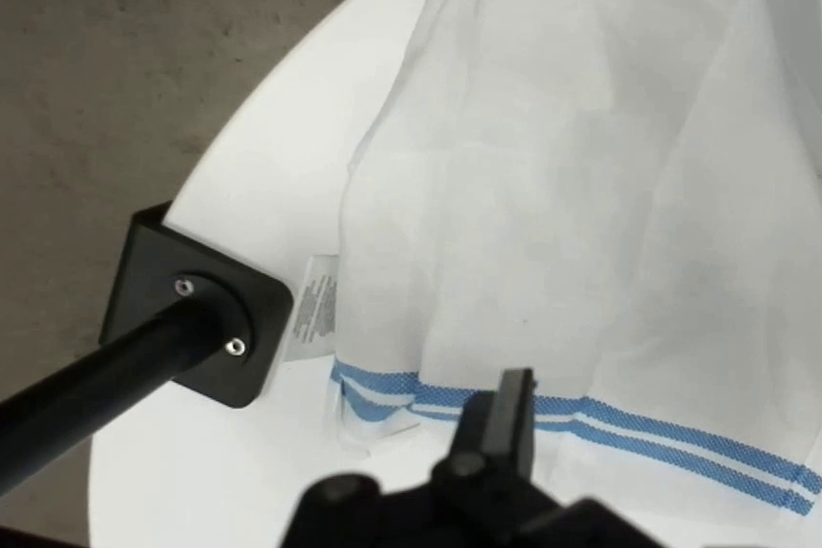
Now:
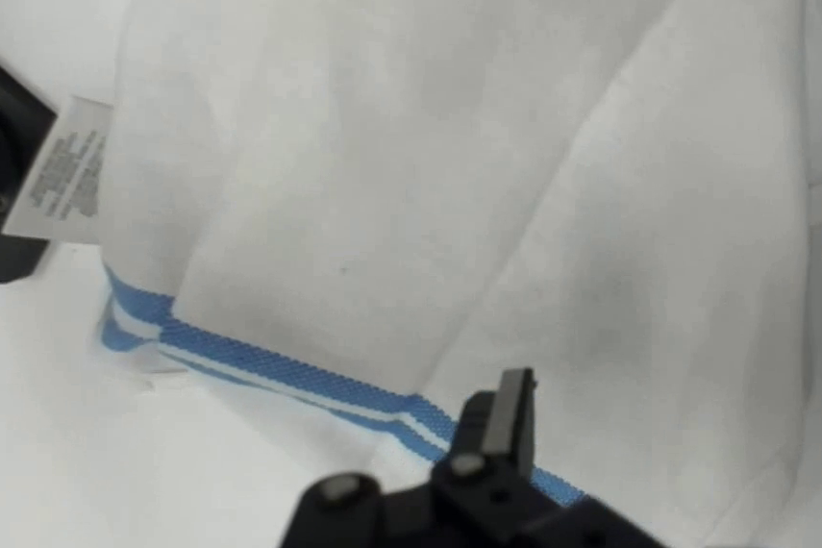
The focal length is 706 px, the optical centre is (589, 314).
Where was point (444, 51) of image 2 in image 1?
[564, 160]
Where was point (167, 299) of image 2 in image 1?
[410, 374]
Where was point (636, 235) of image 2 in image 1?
[713, 243]
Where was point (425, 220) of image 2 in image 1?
[571, 272]
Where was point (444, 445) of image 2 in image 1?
[612, 427]
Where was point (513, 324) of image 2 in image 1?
[643, 326]
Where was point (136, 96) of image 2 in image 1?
[359, 244]
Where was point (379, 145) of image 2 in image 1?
[533, 231]
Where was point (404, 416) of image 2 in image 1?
[578, 415]
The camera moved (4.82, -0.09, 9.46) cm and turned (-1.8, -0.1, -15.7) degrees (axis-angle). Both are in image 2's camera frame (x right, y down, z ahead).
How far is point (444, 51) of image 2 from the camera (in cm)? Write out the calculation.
Match in image 1: (564, 160)
Lens distortion: small
With the camera's turn undone = (564, 160) rotated by (1.8, 0.1, 15.7) degrees = (611, 136)
Shift in x = 611 - 444 = 167 px
Pixels from centre = 611 - 589 = 22 px
Depth = (focal length * move right - pixels from centre * move ahead) / shift = (706 * 4.82 - 22 * 9.46) / 167 = (3402.92 - 208.12) / 167 = 3194.8 / 167 = 19.1 cm
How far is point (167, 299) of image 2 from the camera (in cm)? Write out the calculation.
Match in image 1: (410, 374)
Lens distortion: small
With the camera's turn undone = (410, 374) rotated by (1.8, 0.1, 15.7) degrees = (405, 302)
Shift in x = 405 - 167 = 238 px
Pixels from centre = 405 - 589 = -184 px
Depth = (focal length * move right - pixels from centre * move ahead) / shift = (706 * 4.82 - (-184) * 9.46) / 238 = (3402.92 - (-1740.64)) / 238 = 5143.56 / 238 = 21.6 cm
